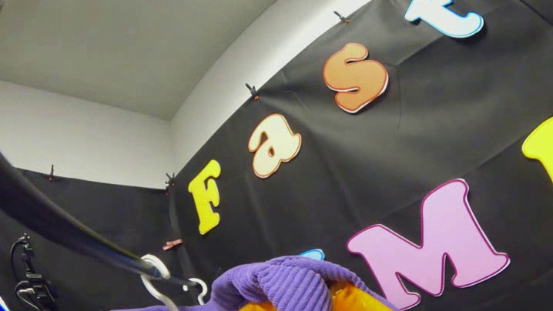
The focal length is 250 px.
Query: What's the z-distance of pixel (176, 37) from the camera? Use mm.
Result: 1651 millimetres
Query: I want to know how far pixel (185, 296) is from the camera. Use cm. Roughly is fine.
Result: 92 centimetres
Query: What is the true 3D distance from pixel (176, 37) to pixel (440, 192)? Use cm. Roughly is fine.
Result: 205 centimetres
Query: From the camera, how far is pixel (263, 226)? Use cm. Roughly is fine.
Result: 76 centimetres
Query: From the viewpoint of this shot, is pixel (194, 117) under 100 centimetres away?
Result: no
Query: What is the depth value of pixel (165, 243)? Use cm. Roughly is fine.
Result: 107 centimetres
